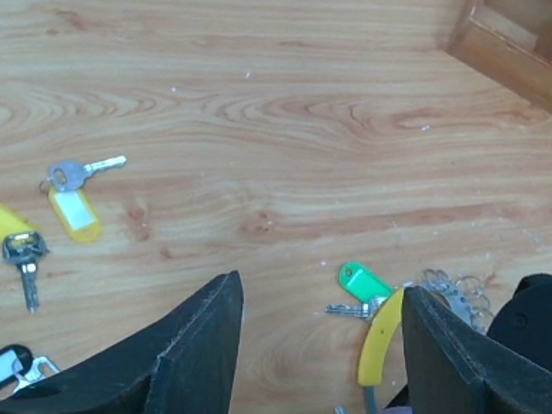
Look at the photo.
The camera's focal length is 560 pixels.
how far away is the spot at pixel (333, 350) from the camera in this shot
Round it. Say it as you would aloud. forty centimetres
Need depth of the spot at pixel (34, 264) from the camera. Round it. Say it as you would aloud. thirty-eight centimetres
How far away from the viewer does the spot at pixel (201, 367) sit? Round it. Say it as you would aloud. eleven centimetres
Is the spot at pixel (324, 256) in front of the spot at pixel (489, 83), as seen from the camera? yes
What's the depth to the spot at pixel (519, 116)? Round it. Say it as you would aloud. fifty-three centimetres
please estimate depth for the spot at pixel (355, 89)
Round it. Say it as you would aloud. fifty centimetres
